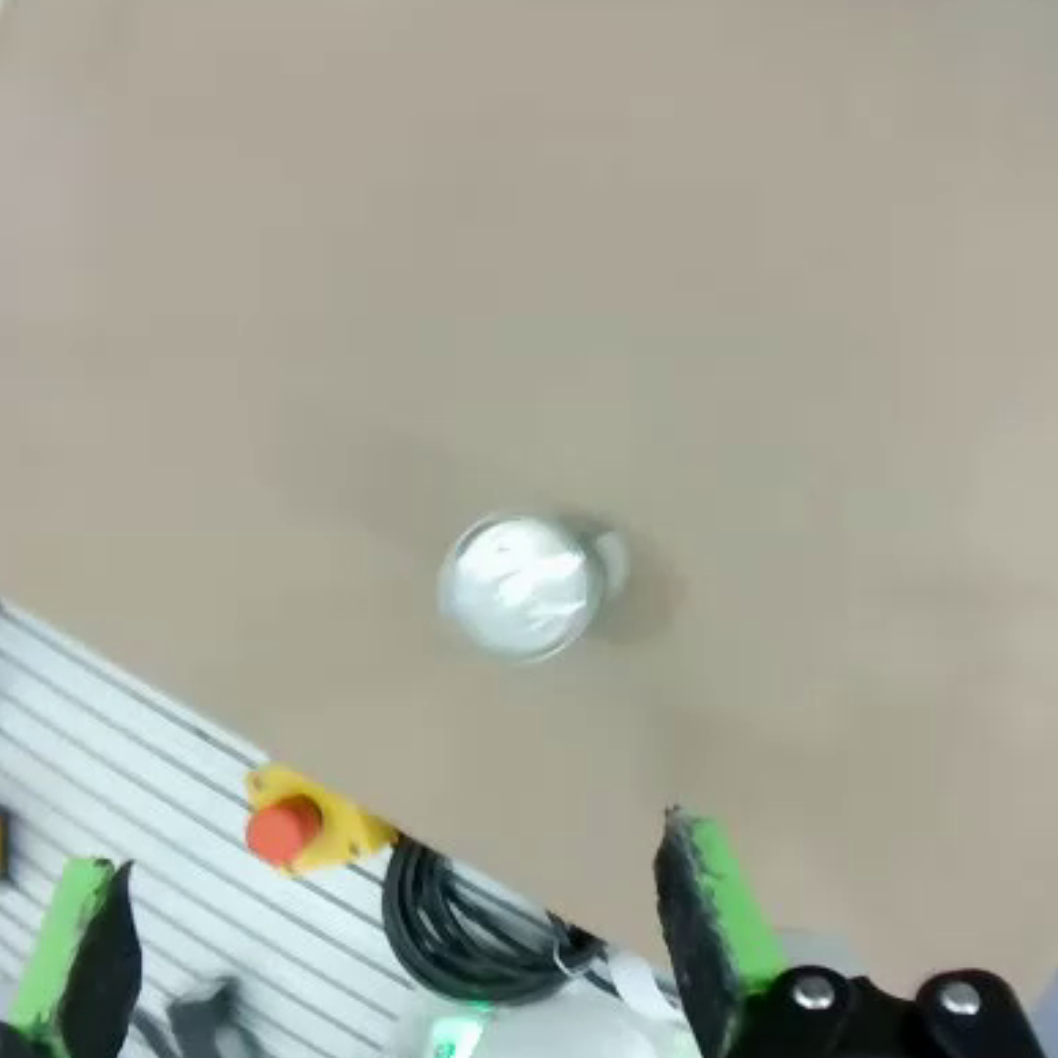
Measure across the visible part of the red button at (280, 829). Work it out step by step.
Actual size ≈ 4.7 cm
Edges: (257, 854), (310, 800)
Size in the image = √((310 − 257)² + (854 − 800)²) = 76 px
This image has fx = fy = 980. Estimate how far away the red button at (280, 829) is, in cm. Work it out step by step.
Distance from the camera = focal length × actual size / size in the image = 980 × 4.7 / 76 = 60.6 cm
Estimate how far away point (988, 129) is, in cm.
38.1
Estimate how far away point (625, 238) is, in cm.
44.1
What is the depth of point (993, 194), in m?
0.38
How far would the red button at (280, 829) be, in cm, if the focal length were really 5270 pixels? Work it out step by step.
Distance from the camera = focal length × actual size / size in the image = 5270 × 4.7 / 76 = 325.9 cm
